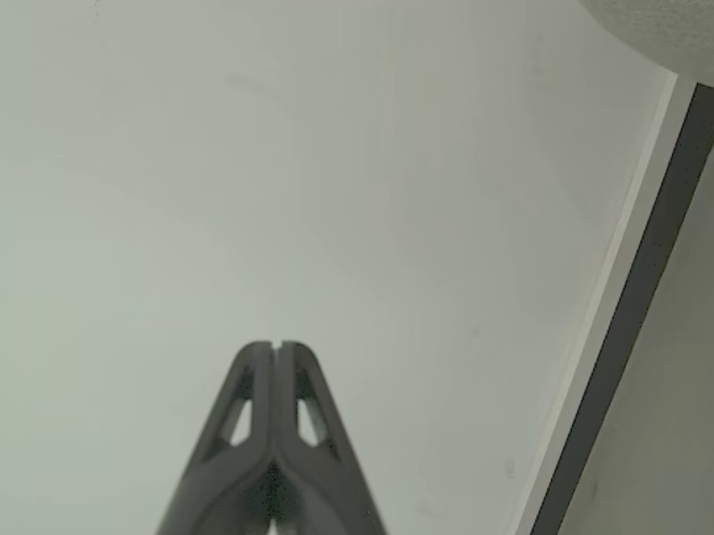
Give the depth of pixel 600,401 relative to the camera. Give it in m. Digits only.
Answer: 0.805
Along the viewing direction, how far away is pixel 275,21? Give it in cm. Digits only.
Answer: 58.4
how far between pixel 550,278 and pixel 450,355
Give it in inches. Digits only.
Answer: 5.4
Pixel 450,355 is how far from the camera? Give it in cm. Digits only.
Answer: 75.0
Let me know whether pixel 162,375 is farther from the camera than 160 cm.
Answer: No.
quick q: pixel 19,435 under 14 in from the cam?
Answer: No.
